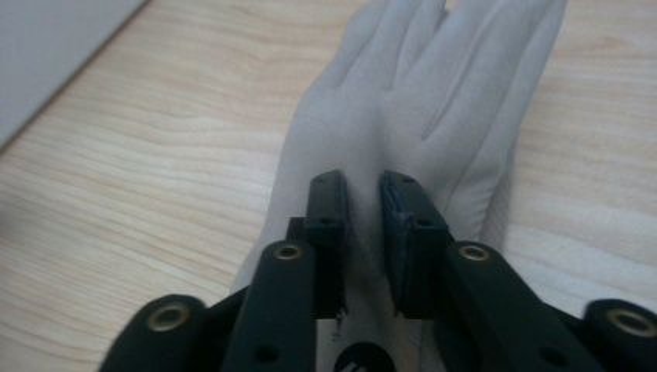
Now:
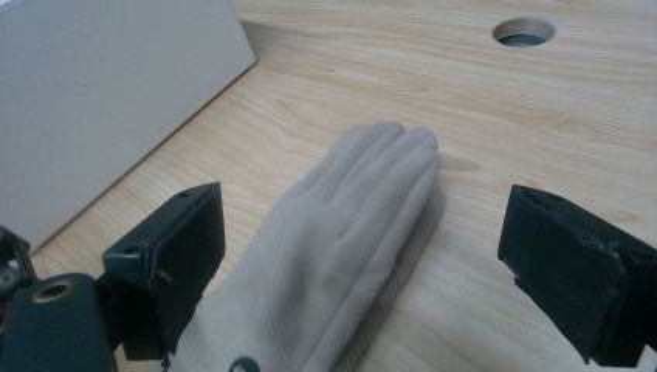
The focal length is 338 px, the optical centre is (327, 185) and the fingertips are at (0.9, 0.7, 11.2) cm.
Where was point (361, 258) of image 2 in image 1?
[460, 163]
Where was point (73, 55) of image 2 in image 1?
out of view
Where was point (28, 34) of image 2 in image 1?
out of view
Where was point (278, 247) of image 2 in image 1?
[334, 163]
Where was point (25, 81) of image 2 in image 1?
out of view
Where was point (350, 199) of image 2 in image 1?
[430, 75]
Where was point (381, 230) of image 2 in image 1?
[487, 117]
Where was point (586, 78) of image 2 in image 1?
out of view
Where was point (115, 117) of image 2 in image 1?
out of view
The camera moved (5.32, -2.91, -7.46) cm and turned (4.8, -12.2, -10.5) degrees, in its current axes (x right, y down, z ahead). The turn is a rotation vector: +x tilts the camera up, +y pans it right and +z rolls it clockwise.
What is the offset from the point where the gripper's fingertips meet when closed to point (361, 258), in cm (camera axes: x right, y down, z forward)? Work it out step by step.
In image 1: (460, 163)
Lens distortion: small
With the camera's turn undone = (460, 163) rotated by (-4.8, 12.2, 10.5) degrees = (551, 225)
Shift in x = 551 - 361 = 190 px
Pixels from centre = 551 - 327 = 224 px
Depth = (focal length × move right - pixels from centre × move ahead) / shift = (338 × 5.32 - 224 × (-7.46)) / 190 = (1798.16 - (-1671.04)) / 190 = 3469.2 / 190 = 18.3 cm
Right of the camera = (x - centre x) × depth / focal length = (361 - 327) × 18.3 / 338 = 1.8 cm
Down from the camera = (y - centre y) × depth / focal length = (258 - 185) × 18.3 / 338 = 4.0 cm
Offset = (right, down, depth) - fingertips = (1.8, 4.0, 18.3) - (0.9, 0.7, 11.2) = (0.9, 3.3, 7.1) cm
If I closed now, would that point be between the fingertips? no
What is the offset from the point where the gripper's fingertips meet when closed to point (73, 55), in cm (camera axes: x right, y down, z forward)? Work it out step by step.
In image 1: out of view, so can't triangulate
Depth ≈ 24.5 cm
Right of the camera ≈ -18.6 cm
Down from the camera ≈ -9.6 cm
Offset = (right, down, depth) - fingertips = (-18.6, -9.6, 24.5) - (0.9, 0.7, 11.2) = (-19.5, -10.3, 13.3) cm
If I closed now, would that point be between the fingertips? no
